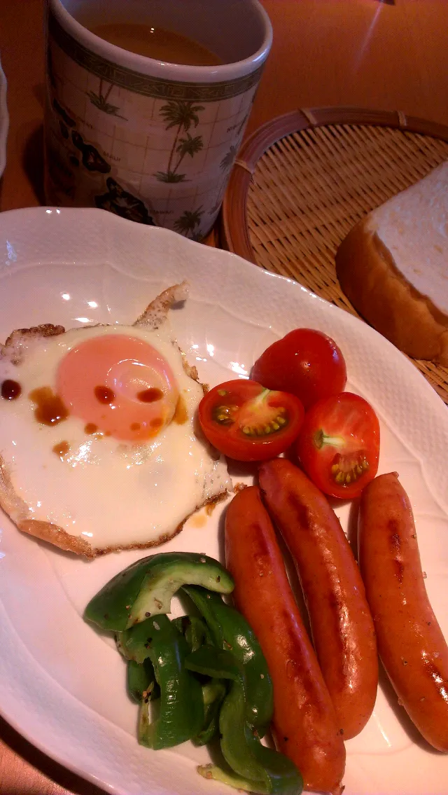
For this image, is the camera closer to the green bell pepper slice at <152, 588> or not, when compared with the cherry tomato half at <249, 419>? Yep.
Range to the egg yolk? Approx. 264 mm.
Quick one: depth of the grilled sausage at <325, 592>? Approx. 239 mm.
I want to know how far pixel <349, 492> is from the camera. Approx. 268 mm.
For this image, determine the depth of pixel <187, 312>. Approx. 297 mm.
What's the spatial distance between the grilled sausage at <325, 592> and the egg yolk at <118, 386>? Approx. 100 mm.
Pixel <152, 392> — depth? Approx. 268 mm.
